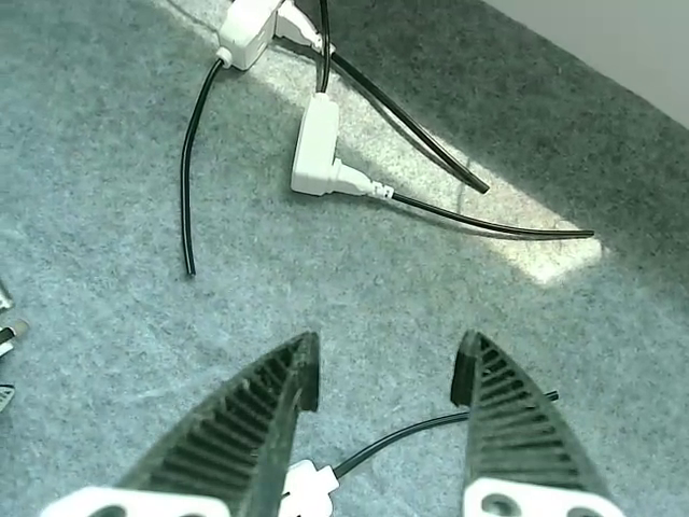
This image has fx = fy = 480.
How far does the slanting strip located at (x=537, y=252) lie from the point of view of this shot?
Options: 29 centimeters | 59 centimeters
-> 29 centimeters
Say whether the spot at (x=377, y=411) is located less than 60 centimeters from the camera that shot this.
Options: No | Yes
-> Yes
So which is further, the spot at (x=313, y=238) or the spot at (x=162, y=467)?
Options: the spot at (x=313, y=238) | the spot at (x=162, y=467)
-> the spot at (x=313, y=238)
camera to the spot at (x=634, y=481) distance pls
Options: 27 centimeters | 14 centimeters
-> 27 centimeters
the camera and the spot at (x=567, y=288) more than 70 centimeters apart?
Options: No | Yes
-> No
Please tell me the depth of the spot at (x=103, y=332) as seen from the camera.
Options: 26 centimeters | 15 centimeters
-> 26 centimeters
